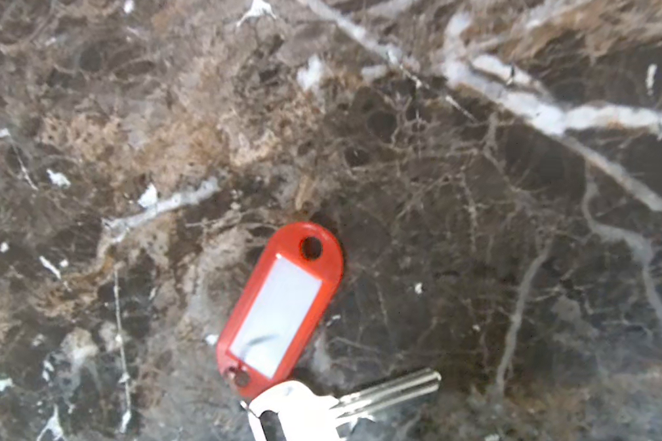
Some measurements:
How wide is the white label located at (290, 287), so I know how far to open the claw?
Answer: 1.4 cm
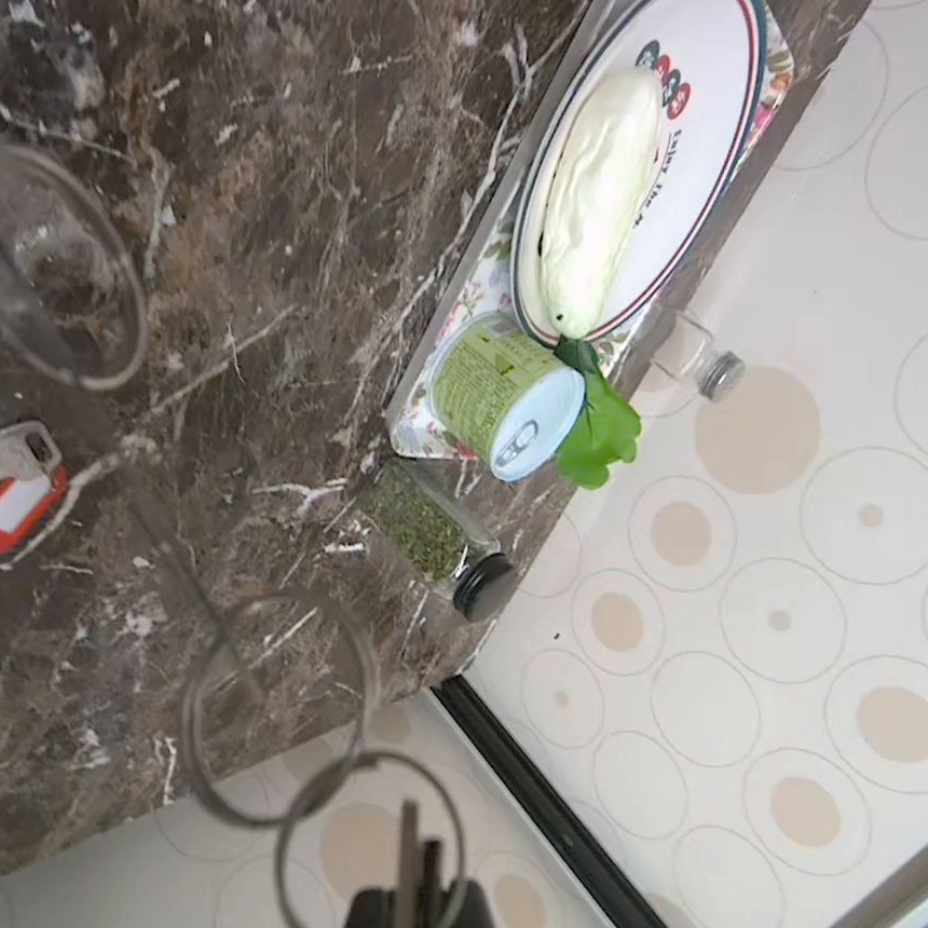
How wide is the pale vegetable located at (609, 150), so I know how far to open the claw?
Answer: 4.6 cm
